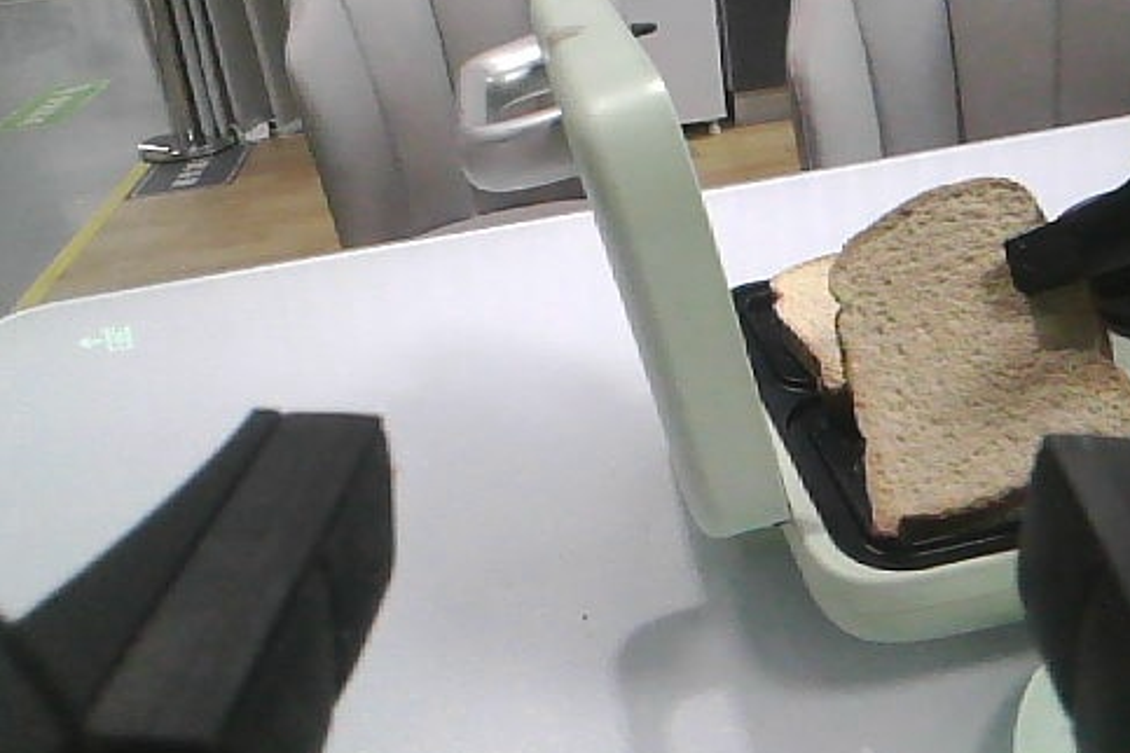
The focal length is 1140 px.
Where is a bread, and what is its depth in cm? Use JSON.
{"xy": [967, 370], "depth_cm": 43.3}
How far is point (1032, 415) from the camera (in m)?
0.414
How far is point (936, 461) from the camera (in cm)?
42.0
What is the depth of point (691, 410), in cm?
35.7
